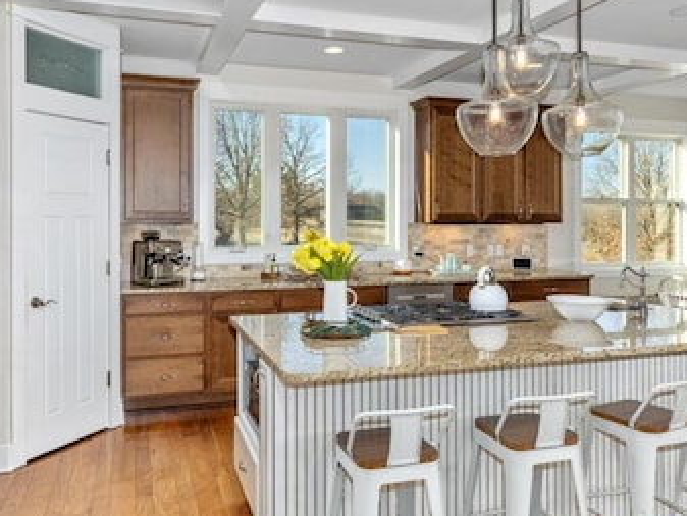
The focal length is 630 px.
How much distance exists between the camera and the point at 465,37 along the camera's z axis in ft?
13.5

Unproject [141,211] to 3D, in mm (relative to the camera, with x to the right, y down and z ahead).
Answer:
(-1494, -352, 4520)

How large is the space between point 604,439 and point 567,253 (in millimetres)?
3617

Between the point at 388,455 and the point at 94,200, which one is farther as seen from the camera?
the point at 94,200

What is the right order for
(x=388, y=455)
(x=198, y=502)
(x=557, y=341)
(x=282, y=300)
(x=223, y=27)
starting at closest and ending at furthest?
(x=388, y=455)
(x=557, y=341)
(x=198, y=502)
(x=223, y=27)
(x=282, y=300)

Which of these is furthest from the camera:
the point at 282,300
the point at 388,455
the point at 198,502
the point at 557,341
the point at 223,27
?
the point at 282,300

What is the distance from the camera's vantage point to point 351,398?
2417 mm

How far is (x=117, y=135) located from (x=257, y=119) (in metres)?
1.42

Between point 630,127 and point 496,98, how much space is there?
424 centimetres

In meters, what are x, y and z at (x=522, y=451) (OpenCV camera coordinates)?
(0.60, 0.65, 2.22)

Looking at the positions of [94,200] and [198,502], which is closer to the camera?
[198,502]

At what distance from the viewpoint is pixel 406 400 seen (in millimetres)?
2457

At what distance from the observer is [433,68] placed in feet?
15.7

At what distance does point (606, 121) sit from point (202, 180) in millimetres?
3083

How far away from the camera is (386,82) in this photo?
17.8 feet

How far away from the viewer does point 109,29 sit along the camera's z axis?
3784 mm

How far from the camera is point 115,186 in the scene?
398 cm

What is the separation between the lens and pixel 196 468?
3491mm

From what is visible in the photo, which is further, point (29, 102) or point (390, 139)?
point (390, 139)

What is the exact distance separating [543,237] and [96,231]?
414cm

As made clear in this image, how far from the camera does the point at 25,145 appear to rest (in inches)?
131

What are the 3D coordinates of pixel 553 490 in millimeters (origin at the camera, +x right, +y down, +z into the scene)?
(875, 968, 2761)

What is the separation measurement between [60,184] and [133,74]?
51.1 inches
